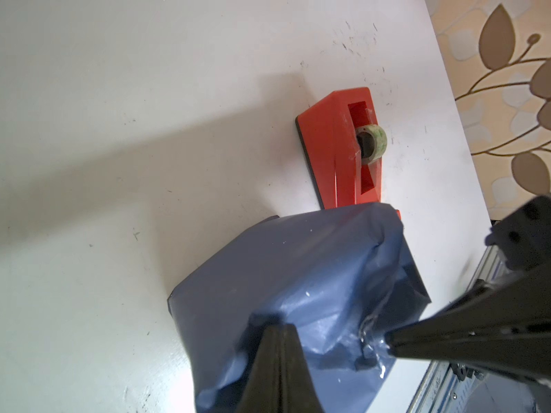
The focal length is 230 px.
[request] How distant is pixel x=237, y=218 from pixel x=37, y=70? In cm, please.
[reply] roughly 17.5 cm
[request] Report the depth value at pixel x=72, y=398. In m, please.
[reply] roughly 0.158 m
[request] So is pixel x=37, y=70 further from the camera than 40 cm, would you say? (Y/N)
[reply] N
